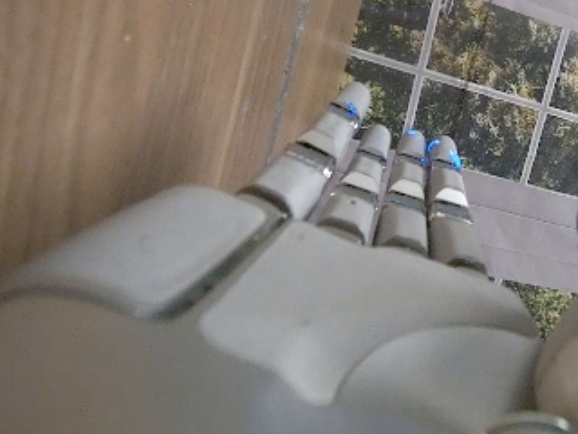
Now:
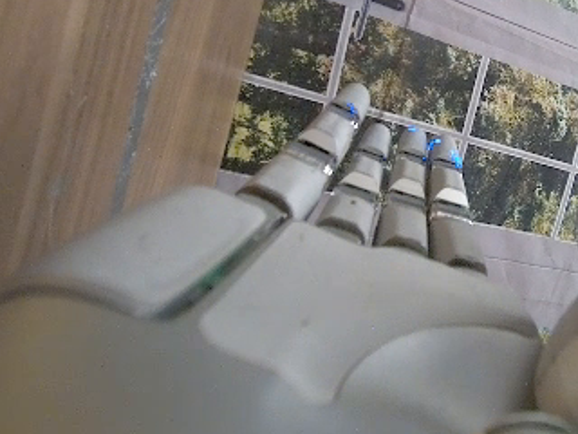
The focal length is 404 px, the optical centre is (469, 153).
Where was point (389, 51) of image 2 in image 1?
[474, 25]
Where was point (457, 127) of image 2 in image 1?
[537, 98]
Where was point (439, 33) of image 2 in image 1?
[521, 6]
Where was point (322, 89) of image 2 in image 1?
[414, 61]
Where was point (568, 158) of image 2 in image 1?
out of view
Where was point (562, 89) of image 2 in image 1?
out of view
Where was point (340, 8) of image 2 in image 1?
out of view
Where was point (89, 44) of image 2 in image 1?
out of view
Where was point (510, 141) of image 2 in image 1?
out of view
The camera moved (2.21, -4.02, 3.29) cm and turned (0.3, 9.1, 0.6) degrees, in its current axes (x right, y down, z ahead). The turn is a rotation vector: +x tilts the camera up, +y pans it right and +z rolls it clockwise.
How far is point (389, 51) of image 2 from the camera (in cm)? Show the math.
Match in image 1: (474, 25)
Lens distortion: small, but non-square pixels can throw off triangulation
Estimated depth ≈ 55.0 cm
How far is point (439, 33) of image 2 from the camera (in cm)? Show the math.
Match in image 1: (521, 6)
Lens distortion: small, but non-square pixels can throw off triangulation
Estimated depth ≈ 56.5 cm
